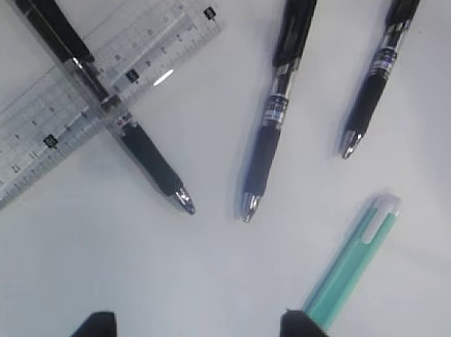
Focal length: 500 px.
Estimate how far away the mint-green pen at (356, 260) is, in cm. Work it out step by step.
Actual size ≈ 1.8 cm
Endpoints: (340, 250), (366, 267)
Apparent size = sqrt((366 - 340)^2 + (267 - 250)^2) = 31 px
Distance from the camera = focal length * actual size / apparent size = 500 * 1.8 / 31 = 29.0 cm
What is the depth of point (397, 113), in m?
0.320
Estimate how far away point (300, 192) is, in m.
0.294
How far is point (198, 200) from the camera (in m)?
0.270
